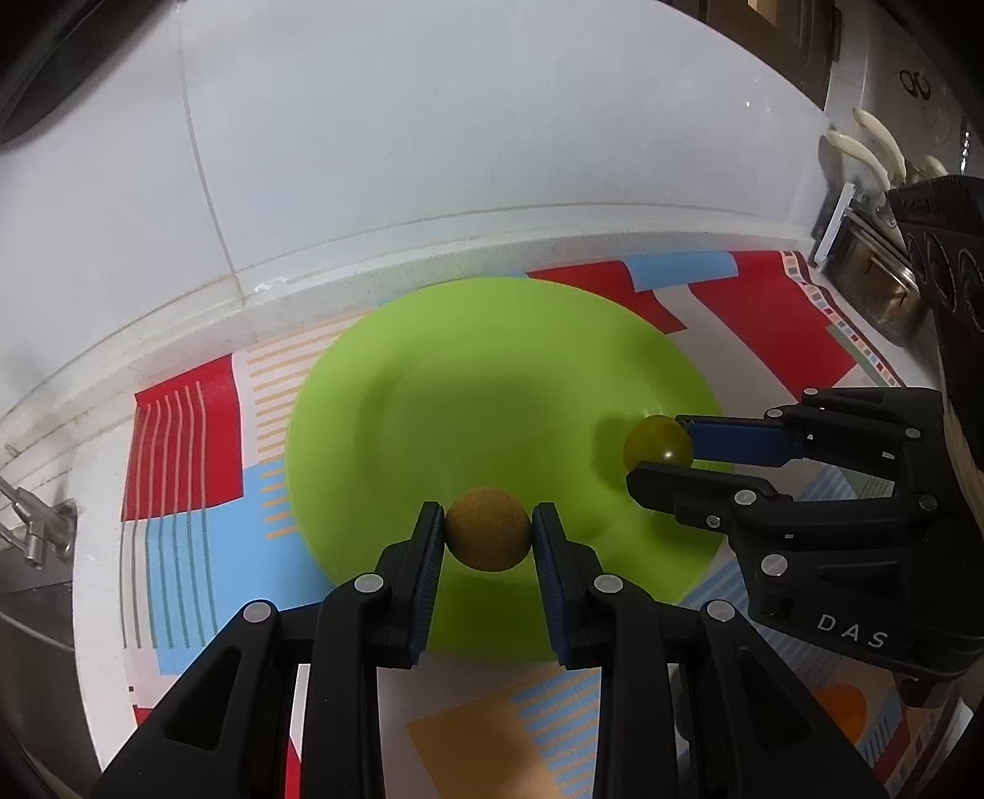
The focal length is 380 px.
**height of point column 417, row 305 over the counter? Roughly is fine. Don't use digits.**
Two centimetres

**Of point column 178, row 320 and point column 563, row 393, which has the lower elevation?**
Point column 563, row 393

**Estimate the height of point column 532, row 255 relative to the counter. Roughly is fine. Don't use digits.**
Three centimetres

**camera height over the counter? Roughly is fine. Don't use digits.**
Fifteen centimetres

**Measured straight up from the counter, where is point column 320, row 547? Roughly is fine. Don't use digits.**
Two centimetres

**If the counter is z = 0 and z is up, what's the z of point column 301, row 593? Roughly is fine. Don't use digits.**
Zero centimetres

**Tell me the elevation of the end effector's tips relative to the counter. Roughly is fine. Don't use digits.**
Three centimetres

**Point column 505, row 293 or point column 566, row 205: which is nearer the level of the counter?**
Point column 505, row 293

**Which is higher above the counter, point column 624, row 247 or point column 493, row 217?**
Point column 493, row 217

